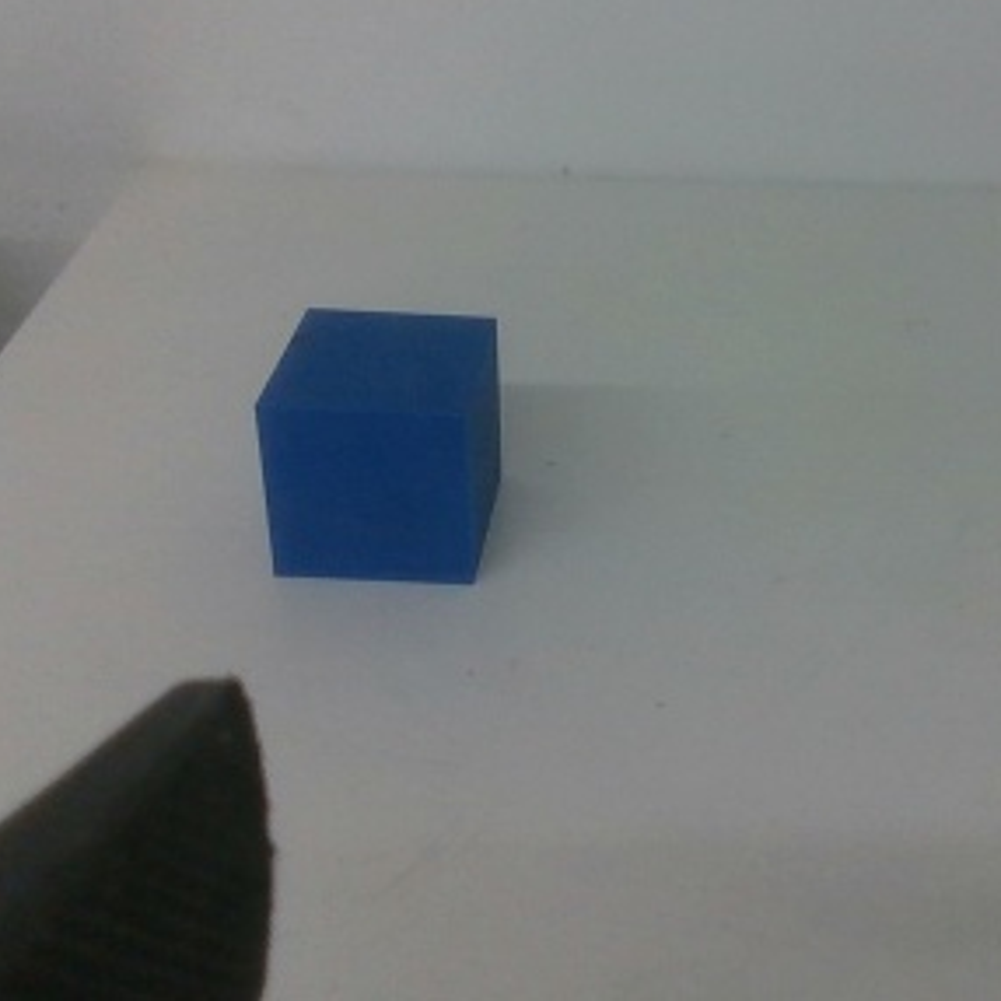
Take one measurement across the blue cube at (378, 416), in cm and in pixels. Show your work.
True size ≈ 6.8 cm
Edges: (372, 575), (383, 313)
Size in the image = √((383 − 372)² + (575 − 313)²) = 262 px
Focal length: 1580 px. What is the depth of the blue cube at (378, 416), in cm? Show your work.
Depth = focal length × true size ÷ size in the image = 1580 × 6.8 ÷ 262 = 41.0 cm
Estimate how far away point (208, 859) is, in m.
0.106
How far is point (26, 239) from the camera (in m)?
0.668
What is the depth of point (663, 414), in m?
0.492
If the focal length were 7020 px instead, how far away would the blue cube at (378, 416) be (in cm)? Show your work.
Depth = focal length × true size ÷ size in the image = 7020 × 6.8 ÷ 262 = 182.2 cm
